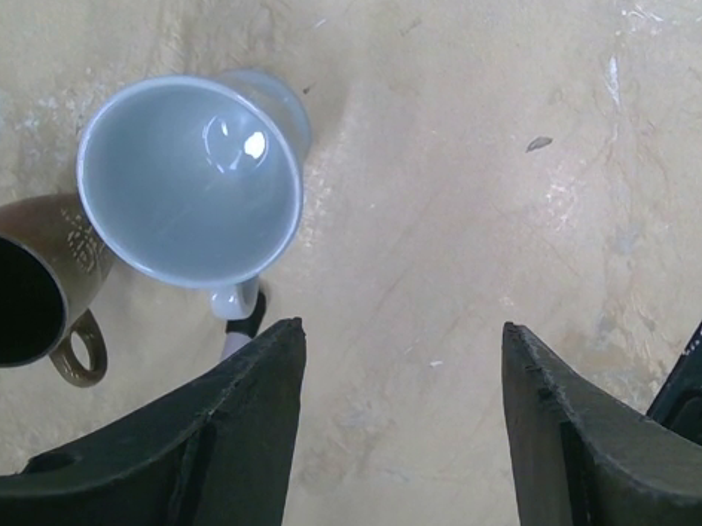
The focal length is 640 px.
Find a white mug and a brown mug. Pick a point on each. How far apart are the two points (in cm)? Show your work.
White mug: pixel (197, 143), depth ≈ 31.0 cm
Brown mug: pixel (3, 274), depth ≈ 31.4 cm
Difference across the image ≈ 11.7 cm
Depth difference = 31.4 - 31.0 = 0.4 cm
Total distance = √(difference across the image² + depth difference²) = √(11.7² + 0.4²) = 11.7 cm
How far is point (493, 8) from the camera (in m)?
0.319
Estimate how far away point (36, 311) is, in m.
0.311
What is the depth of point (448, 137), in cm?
34.2
